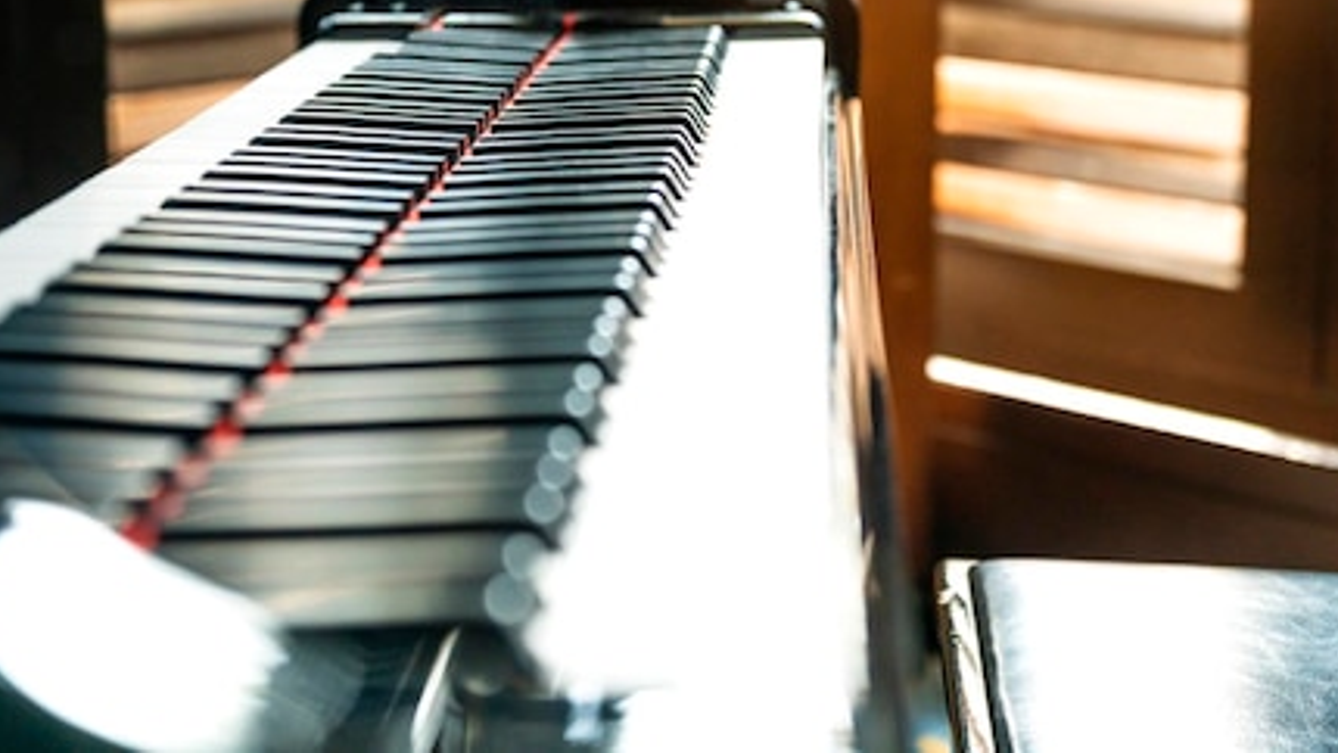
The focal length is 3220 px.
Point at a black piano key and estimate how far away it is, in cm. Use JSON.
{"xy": [378, 505], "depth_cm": 76.7}
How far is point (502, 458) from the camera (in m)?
0.797
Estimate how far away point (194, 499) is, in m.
0.766
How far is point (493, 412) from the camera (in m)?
0.824
